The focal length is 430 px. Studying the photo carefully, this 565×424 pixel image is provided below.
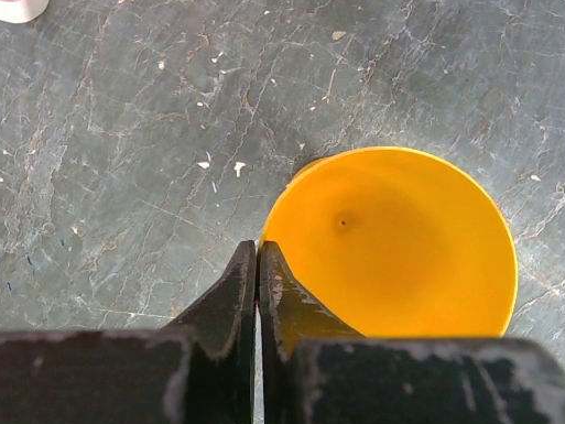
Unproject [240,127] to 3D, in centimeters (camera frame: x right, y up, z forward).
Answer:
(-2.9, 5.9, 29.6)

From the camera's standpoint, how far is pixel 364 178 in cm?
17.9

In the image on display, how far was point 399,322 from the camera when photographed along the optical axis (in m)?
0.176

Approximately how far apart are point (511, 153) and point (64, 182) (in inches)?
12.39

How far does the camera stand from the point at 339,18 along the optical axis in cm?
28.0

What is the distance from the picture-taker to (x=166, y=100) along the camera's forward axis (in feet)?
0.971

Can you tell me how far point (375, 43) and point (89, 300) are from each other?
10.95 inches

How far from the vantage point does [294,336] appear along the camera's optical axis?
0.236 feet

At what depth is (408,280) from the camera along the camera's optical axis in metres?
0.180

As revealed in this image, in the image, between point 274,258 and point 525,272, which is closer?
point 274,258

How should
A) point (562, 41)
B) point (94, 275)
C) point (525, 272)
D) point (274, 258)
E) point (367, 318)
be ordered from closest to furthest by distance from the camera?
point (274, 258) → point (367, 318) → point (562, 41) → point (525, 272) → point (94, 275)

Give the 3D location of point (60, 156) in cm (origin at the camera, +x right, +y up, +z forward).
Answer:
(-16.4, 4.0, 30.8)

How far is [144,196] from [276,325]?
25.3cm

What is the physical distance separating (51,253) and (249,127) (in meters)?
0.180

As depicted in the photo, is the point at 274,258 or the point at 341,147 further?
the point at 341,147

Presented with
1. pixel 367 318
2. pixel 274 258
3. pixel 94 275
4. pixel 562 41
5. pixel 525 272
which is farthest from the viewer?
pixel 94 275

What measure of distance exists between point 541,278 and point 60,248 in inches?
13.62

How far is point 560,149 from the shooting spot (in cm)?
28.5

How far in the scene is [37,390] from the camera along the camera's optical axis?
3.1 centimetres

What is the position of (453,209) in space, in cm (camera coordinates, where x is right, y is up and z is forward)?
(6.1, 0.1, 15.5)

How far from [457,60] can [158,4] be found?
0.205m

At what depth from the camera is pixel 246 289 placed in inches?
3.88

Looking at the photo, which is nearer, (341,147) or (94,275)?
(341,147)
